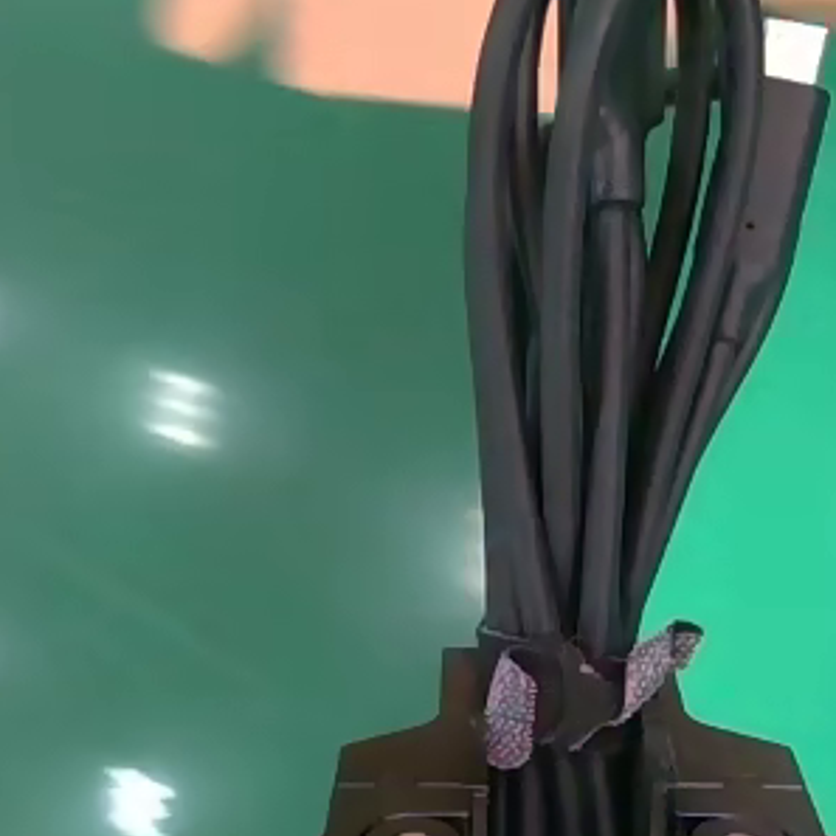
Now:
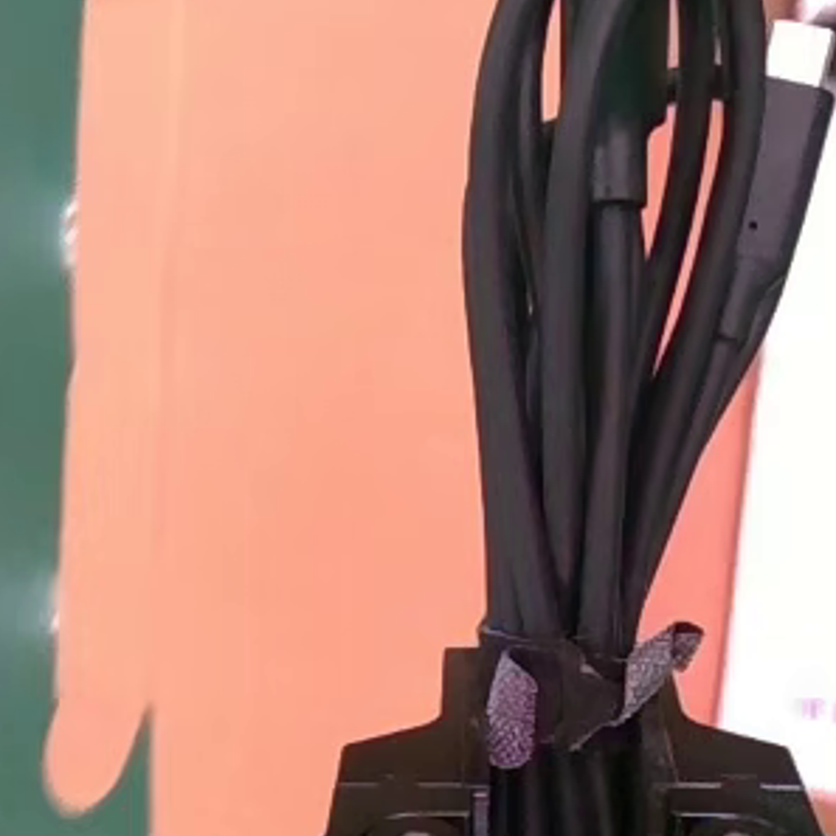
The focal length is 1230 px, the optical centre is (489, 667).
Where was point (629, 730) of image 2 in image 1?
on the gripper
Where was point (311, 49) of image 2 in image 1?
out of view
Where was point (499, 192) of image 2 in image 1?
moved
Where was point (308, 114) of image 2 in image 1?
out of view
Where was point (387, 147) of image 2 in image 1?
out of view
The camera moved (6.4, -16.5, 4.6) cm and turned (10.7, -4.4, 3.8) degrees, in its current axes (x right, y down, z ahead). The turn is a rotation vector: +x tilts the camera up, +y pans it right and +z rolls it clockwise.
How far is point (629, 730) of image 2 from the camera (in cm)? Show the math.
Match in image 1: it moves with the camera, so can't triangulate
Depth by eye ≈ 14.8 cm
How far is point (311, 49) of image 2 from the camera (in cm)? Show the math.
Match in image 1: out of view, so can't triangulate
Depth by eye ≈ 37.2 cm
